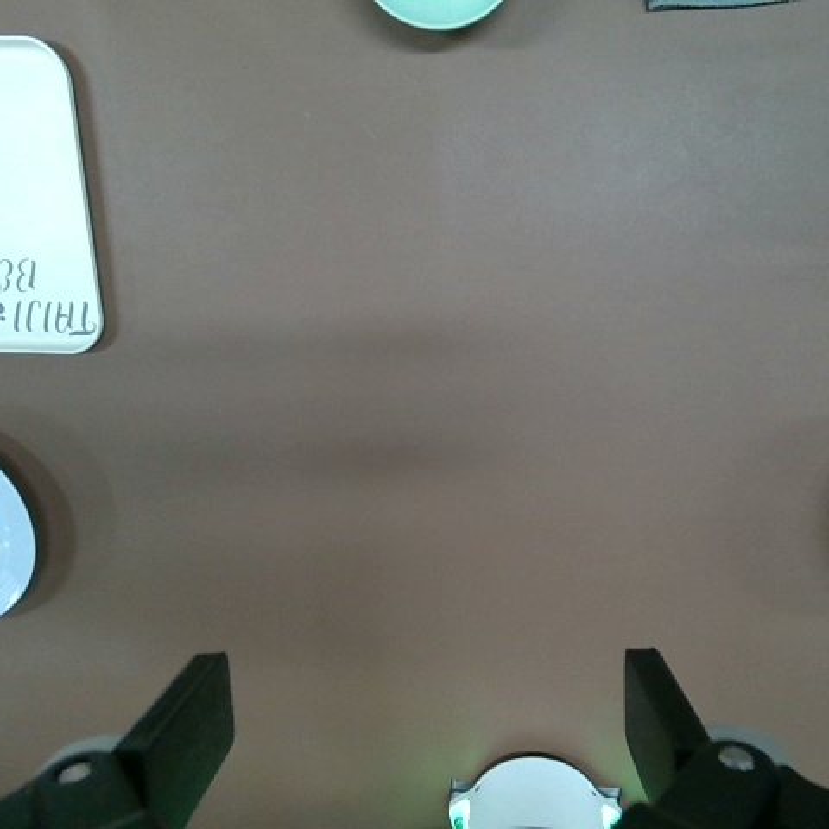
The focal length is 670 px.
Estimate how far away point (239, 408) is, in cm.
63.3
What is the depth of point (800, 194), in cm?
55.0
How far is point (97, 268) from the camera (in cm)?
60.7
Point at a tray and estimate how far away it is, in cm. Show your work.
Position in the image: (7, 272)
Endpoints: (10, 37), (10, 351)
Apparent span = 351 - 37 = 314 px
Actual span ≈ 27.1 cm
Distance from the camera = focal length × actual span / apparent span = 670 × 27.1 / 314 = 57.8 cm
